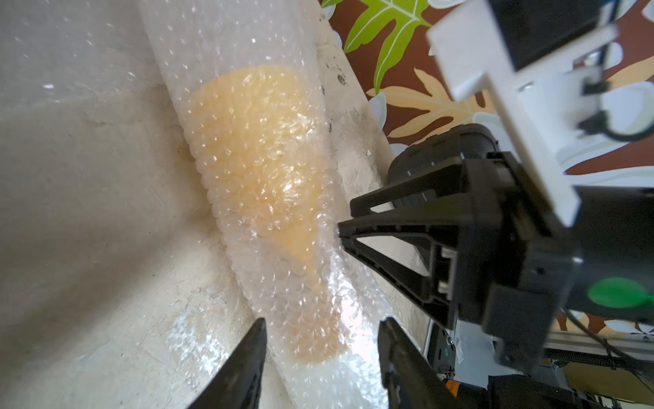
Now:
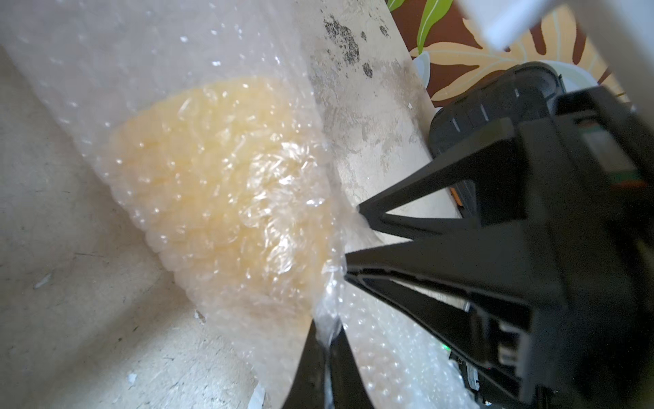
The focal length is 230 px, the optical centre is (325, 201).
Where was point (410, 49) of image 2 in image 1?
[367, 91]
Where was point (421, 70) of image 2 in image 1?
[378, 111]
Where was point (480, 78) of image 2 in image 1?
[429, 122]
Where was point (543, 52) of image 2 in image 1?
[483, 106]
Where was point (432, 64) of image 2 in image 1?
[388, 105]
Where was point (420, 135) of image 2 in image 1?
[379, 181]
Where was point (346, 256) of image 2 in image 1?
moved
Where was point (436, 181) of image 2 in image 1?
moved
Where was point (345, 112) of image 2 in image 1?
hidden
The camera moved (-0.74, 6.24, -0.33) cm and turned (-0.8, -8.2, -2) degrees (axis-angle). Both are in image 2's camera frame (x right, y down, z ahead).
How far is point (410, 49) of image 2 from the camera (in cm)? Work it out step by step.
In image 1: (367, 91)
Lens distortion: small, but non-square pixels can throw off triangulation
Estimated depth ≈ 43.6 cm
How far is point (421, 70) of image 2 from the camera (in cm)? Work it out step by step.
In image 1: (378, 111)
Lens distortion: small, but non-square pixels can throw off triangulation
Estimated depth ≈ 44.2 cm
